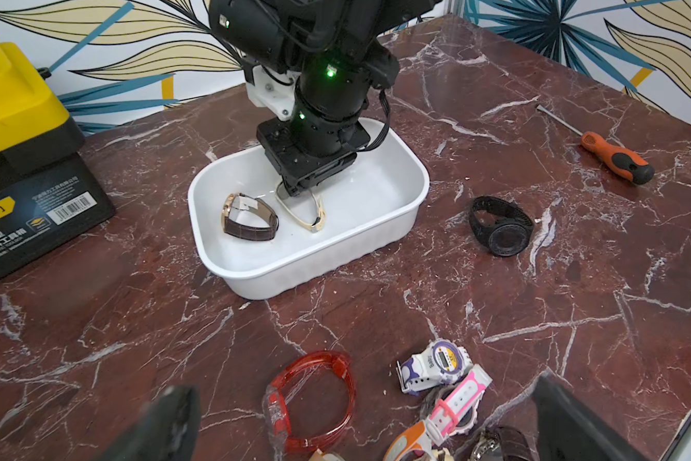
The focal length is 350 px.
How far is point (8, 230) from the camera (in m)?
0.353
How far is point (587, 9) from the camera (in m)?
0.647
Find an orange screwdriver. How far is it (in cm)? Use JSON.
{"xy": [616, 158], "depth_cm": 46.4}
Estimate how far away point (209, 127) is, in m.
0.553
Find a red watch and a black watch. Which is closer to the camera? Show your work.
Red watch: pixel (315, 397), depth: about 30.2 cm
Black watch: pixel (500, 228), depth: about 36.9 cm
Depths: 30.2 < 36.9
Answer: red watch
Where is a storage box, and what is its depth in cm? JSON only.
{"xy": [309, 263], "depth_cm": 34.8}
